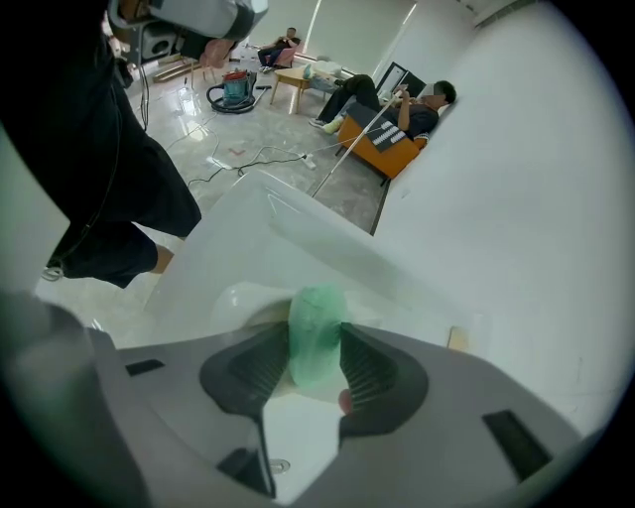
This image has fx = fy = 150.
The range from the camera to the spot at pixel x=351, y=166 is 136.0cm.
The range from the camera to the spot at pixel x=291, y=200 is 17.4cm.
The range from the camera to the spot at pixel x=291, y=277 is 16.6cm.
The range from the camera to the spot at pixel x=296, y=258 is 17.3cm.
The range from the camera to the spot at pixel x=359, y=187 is 129.6cm.
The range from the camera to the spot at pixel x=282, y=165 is 113.3cm.
